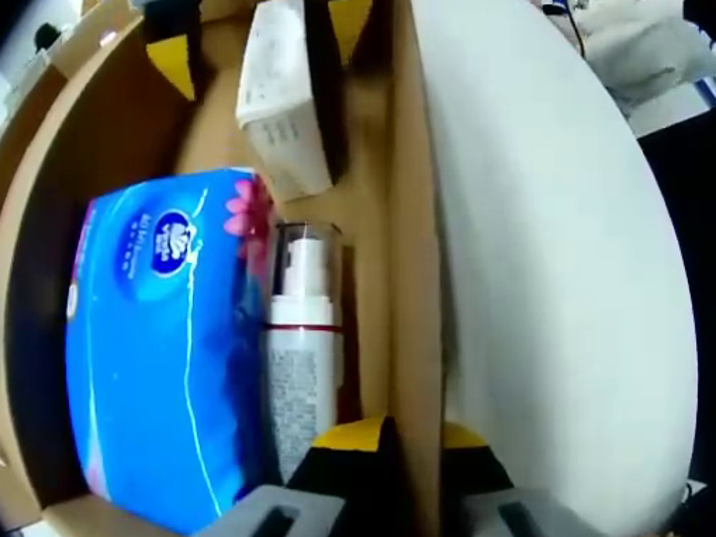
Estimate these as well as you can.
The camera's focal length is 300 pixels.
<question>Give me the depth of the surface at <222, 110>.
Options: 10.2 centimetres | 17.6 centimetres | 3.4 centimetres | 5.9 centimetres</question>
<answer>17.6 centimetres</answer>
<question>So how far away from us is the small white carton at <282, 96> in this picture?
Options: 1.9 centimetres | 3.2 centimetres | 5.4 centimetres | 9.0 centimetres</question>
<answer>9.0 centimetres</answer>
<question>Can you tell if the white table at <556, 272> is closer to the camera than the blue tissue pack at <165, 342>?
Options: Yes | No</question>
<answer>No</answer>
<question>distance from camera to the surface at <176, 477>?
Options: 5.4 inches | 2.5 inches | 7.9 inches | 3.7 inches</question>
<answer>2.5 inches</answer>
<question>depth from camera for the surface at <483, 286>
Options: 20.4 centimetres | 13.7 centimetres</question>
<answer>13.7 centimetres</answer>
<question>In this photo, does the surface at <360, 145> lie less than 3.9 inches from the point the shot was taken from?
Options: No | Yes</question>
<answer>No</answer>
